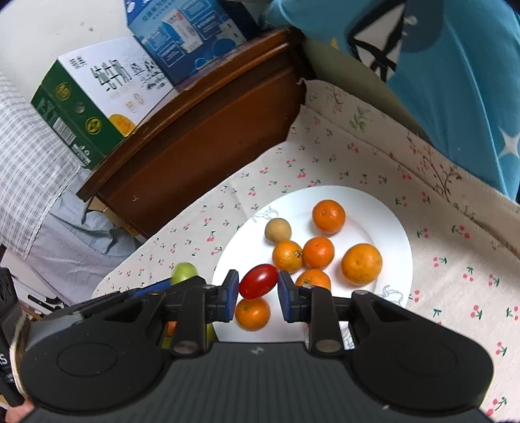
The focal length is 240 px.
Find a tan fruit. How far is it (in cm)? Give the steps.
Location: (279, 229)
Edge pixels: (264, 234), (290, 226)
Size in pixels = √((290 - 264)² + (234 - 226)²) = 27 px
Physical size ≈ 2.8 cm
Depth = focal length × physical size / size in pixels = 240 × 2.8 / 27 = 24.9 cm
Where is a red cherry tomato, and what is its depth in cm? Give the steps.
Location: (259, 281)
Edge pixels: (243, 297), (274, 266)
Size in pixels = √((274 - 243)² + (297 - 266)²) = 44 px
Physical size ≈ 2.7 cm
Depth = focal length × physical size / size in pixels = 240 × 2.7 / 44 = 14.7 cm
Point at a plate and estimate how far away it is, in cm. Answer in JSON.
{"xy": [370, 222], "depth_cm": 21.2}
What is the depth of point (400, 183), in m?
0.210
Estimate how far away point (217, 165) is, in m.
0.417
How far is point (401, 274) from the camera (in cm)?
16.5
